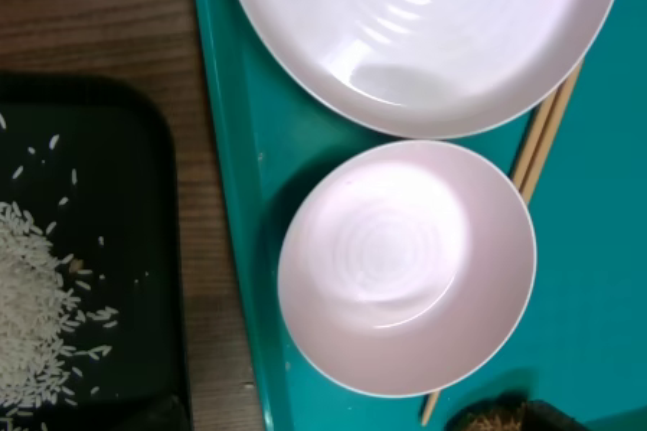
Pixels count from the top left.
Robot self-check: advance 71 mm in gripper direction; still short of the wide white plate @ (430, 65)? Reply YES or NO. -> YES
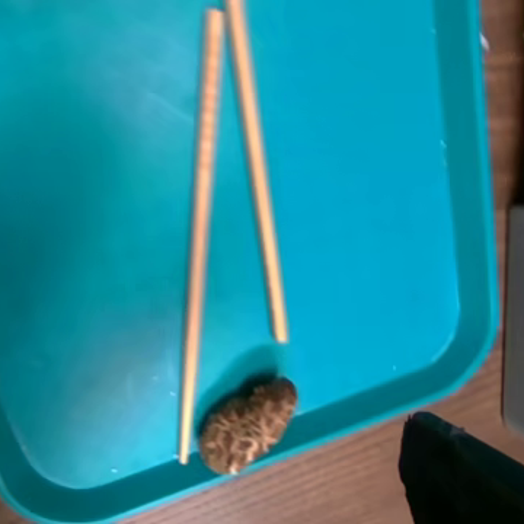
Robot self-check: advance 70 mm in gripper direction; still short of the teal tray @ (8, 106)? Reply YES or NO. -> YES
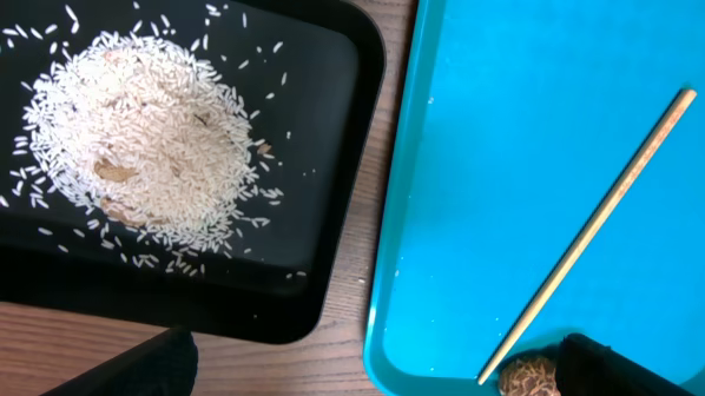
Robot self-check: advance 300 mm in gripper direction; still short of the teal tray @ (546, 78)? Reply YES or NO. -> NO
